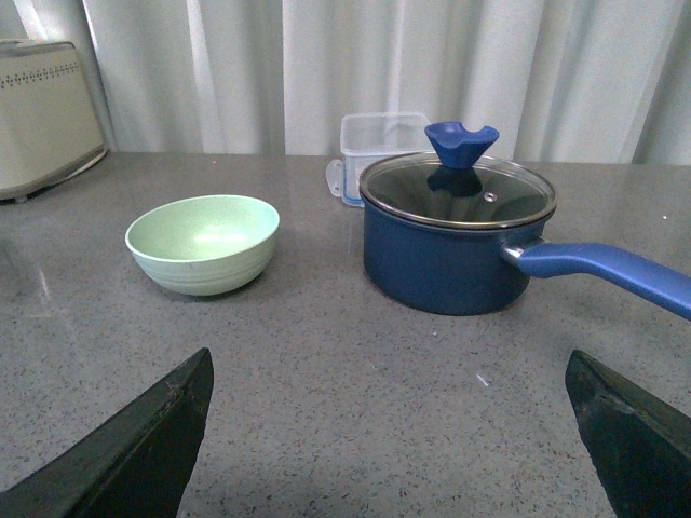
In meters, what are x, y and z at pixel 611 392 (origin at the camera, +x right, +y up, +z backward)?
(0.052, -0.025, -0.084)

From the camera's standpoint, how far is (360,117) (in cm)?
70.3

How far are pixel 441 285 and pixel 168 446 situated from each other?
0.957 feet

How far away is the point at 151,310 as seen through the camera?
371 millimetres

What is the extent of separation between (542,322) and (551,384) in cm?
7.3

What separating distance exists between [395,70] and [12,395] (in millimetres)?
631

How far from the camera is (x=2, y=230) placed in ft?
1.657

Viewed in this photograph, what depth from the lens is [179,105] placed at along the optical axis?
0.746 metres

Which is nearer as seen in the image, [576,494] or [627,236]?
[576,494]

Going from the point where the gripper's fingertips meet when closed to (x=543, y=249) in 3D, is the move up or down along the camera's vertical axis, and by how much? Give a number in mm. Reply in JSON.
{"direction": "up", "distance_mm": 33}

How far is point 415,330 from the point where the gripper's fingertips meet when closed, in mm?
255

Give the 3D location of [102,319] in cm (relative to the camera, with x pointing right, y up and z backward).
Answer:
(-20.6, -4.7, -36.0)

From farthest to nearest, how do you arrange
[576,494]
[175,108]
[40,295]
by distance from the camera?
[175,108], [40,295], [576,494]

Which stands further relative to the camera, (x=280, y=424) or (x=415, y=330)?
(x=415, y=330)

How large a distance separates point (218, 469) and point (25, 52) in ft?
2.030

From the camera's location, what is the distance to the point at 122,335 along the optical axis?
344mm

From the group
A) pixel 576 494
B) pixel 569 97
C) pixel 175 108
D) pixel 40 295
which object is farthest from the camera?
pixel 175 108

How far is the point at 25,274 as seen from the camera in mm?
421

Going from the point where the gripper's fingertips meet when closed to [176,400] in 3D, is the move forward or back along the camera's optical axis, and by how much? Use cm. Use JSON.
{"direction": "back", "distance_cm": 2.0}

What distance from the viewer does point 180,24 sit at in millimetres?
666

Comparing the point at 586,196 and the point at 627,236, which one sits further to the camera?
the point at 586,196

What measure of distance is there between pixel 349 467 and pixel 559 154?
0.685 meters

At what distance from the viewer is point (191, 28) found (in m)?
0.654

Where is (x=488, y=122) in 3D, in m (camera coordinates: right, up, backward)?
(0.233, 0.232, -0.699)

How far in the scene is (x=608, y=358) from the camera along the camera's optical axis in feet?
1.059

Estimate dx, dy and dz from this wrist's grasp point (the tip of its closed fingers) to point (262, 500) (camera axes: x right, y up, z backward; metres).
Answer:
(-0.052, -0.104, -0.129)

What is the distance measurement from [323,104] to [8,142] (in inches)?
17.40
